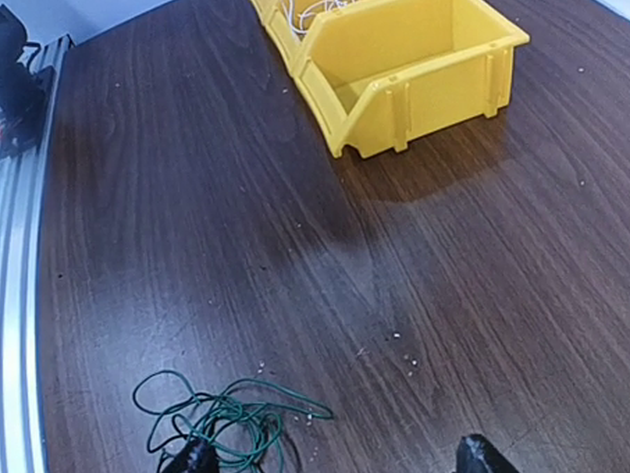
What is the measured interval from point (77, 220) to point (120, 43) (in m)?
0.344

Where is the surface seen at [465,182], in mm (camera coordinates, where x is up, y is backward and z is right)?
(41, -353, 117)

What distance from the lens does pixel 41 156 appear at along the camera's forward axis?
0.500 meters

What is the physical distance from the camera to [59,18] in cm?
66.9

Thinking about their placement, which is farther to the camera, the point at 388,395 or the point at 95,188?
the point at 95,188

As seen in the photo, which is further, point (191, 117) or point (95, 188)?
point (191, 117)

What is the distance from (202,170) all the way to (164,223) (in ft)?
0.203

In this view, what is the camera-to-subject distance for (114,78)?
561mm

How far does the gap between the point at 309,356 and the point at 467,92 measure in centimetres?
24.0

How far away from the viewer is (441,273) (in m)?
0.314

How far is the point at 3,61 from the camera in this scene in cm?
47.4

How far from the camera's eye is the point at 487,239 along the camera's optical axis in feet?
1.054

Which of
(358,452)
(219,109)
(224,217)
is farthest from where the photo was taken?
(219,109)

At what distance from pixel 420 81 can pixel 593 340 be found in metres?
0.219

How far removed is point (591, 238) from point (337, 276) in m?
0.188

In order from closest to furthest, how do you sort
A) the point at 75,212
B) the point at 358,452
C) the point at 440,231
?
the point at 358,452
the point at 440,231
the point at 75,212

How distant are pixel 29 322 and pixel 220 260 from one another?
7.42 inches

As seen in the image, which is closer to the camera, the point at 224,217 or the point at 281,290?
the point at 281,290

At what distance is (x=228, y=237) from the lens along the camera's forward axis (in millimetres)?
369

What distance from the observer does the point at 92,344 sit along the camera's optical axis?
0.337 m

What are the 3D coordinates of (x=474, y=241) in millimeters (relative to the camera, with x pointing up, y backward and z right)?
(-4, -323, 113)

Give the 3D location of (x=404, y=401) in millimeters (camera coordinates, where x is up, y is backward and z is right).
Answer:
(-100, -271, 53)

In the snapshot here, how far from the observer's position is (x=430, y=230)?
0.336 meters
